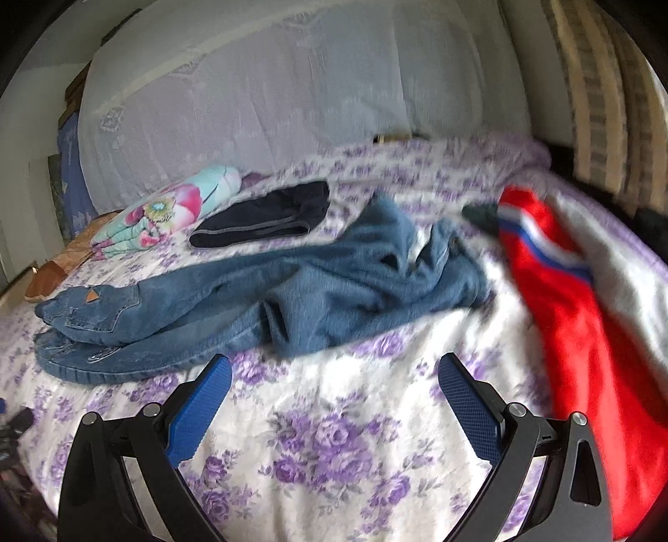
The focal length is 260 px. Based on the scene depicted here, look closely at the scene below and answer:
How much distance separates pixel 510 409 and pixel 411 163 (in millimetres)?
670

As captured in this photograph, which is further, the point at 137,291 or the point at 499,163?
the point at 499,163

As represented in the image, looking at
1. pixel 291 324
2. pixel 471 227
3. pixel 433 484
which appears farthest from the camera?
pixel 471 227

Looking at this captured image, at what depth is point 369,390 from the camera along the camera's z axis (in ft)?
0.520

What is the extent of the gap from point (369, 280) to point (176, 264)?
1.263 feet

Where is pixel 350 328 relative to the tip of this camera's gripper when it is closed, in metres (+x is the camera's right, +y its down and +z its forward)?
(0.010, -0.002, 0.069)

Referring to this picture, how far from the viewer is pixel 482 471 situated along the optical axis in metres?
0.092

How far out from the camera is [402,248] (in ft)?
0.724

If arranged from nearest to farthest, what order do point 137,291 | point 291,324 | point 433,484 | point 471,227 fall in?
point 433,484
point 291,324
point 137,291
point 471,227

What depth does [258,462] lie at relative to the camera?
12.0 centimetres

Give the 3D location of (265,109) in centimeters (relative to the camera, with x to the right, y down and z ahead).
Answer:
(-23.4, -57.4, 68.1)

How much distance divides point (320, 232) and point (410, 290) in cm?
26.1

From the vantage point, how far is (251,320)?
0.192 m

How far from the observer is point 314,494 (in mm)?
102

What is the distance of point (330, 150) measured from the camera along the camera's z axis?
0.689 metres

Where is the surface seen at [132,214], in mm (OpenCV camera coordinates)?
(-524, -178, 489)

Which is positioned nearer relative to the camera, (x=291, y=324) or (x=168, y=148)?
(x=291, y=324)

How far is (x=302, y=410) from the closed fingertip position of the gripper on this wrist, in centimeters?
5.5

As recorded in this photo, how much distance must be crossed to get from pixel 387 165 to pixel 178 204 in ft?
1.805

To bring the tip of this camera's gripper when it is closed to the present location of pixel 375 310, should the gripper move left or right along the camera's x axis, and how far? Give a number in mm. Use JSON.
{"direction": "right", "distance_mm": 29}

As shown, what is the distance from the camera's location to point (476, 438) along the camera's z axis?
68 millimetres

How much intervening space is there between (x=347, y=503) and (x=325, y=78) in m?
0.884

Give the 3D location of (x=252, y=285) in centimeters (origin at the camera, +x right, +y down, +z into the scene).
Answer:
(-7.0, 0.1, 20.7)

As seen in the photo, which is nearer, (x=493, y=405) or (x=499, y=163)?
(x=493, y=405)

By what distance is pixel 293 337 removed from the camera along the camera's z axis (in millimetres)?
170

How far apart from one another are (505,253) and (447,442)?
0.253 meters

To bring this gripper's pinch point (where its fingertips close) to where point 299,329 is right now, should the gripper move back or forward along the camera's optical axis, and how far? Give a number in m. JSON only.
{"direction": "forward", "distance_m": 0.042}
